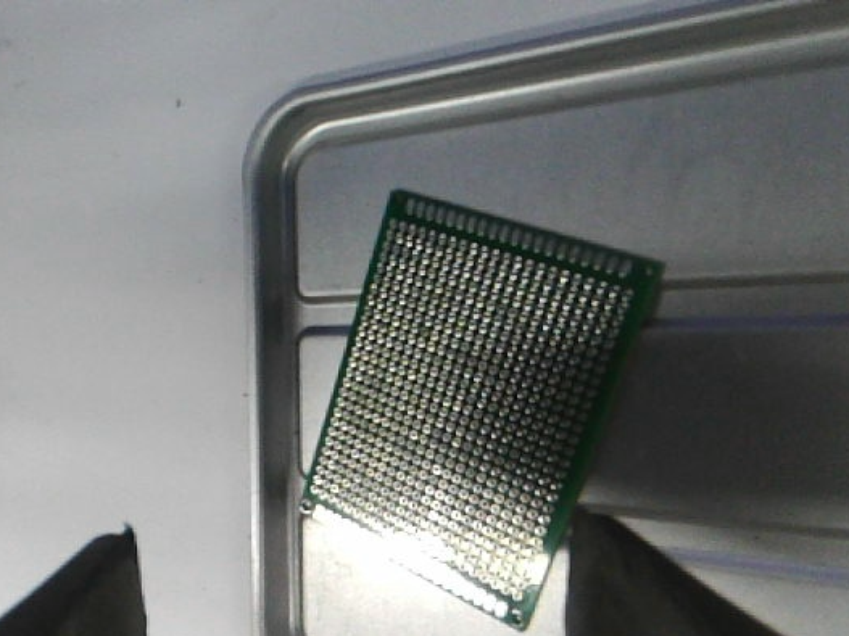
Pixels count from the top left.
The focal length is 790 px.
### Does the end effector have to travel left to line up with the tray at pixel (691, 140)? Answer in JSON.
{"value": false}

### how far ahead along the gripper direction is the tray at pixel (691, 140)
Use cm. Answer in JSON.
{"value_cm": 5.5}

